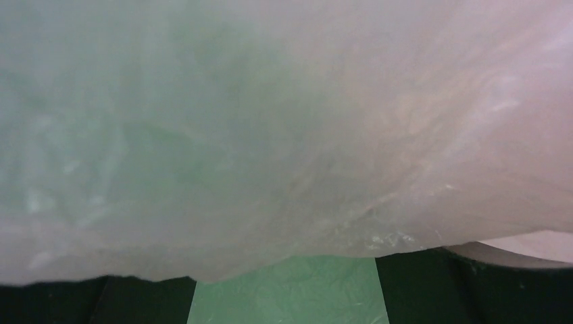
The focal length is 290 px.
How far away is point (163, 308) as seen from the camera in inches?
3.66

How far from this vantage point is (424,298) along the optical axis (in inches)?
3.36

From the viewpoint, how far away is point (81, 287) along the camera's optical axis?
0.190ft

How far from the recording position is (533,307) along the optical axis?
0.167 feet

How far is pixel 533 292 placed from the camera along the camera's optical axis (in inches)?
1.92

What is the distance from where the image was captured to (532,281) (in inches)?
1.85

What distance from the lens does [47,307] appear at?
0.05m

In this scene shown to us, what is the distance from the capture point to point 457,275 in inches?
2.65

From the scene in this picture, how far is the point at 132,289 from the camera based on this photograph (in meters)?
0.08

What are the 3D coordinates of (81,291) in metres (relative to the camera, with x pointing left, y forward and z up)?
(0.042, 0.058, -0.026)
